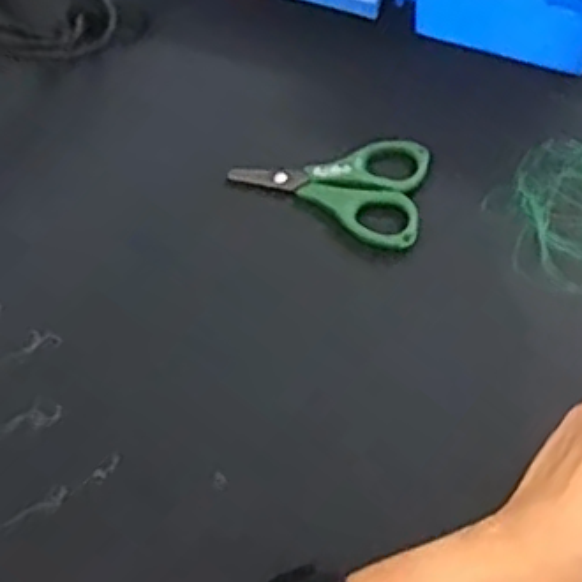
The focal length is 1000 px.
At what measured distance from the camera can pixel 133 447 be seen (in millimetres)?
454

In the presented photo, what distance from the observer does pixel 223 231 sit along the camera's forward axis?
50.1cm

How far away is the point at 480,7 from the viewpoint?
51.3 centimetres

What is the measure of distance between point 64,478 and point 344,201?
0.578 feet

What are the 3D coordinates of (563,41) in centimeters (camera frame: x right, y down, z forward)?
(14.4, -13.3, 51.1)

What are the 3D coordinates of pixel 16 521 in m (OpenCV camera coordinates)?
(-0.110, 0.092, 0.445)

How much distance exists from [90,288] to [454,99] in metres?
0.216

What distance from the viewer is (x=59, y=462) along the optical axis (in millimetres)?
454

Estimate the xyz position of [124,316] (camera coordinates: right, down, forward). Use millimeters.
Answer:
(-75, 11, 481)

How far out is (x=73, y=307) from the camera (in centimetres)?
48.3

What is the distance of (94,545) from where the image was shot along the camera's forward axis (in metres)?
0.436

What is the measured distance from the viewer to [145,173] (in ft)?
1.674

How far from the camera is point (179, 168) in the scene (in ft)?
1.682

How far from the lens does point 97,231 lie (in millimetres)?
500

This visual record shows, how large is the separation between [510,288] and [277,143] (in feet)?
0.480
